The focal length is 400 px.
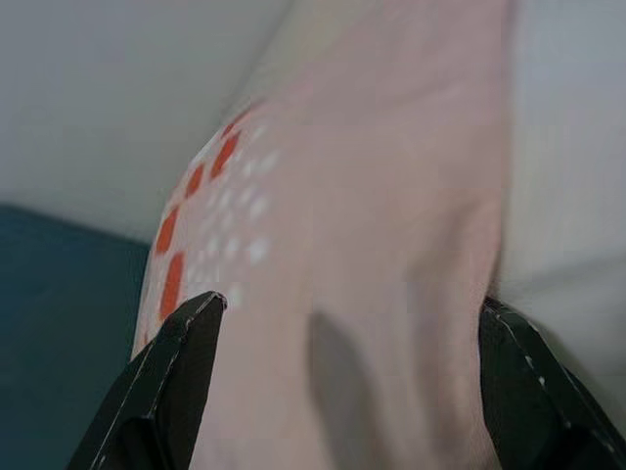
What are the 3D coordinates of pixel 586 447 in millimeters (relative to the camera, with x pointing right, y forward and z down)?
(47, 68, 37)

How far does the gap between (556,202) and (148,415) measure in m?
0.099

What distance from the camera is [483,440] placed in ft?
0.313

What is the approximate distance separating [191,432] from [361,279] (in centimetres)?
6.1

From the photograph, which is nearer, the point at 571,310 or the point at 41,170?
the point at 571,310

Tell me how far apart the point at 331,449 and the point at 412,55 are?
13.9cm

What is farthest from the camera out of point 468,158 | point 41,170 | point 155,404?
point 41,170

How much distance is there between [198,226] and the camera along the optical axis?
0.280 m

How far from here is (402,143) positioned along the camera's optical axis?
5.02 inches

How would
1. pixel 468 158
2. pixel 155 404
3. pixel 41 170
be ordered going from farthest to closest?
pixel 41 170 > pixel 468 158 > pixel 155 404

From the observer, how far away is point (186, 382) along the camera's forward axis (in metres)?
0.084

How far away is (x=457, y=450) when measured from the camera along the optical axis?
94 millimetres

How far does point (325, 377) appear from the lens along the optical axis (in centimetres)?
12.2

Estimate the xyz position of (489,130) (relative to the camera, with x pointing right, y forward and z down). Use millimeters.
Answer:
(48, 110, -29)

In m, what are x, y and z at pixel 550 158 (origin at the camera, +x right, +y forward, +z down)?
(0.059, 0.099, -0.019)

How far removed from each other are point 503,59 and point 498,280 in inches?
2.59

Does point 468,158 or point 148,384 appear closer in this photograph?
point 148,384

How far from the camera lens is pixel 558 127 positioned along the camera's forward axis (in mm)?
99

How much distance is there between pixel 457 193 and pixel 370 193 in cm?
2.9

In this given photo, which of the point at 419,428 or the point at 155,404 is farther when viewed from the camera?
the point at 419,428

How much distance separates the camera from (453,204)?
109 mm

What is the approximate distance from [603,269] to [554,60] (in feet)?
0.194

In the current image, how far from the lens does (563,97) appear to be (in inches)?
3.99
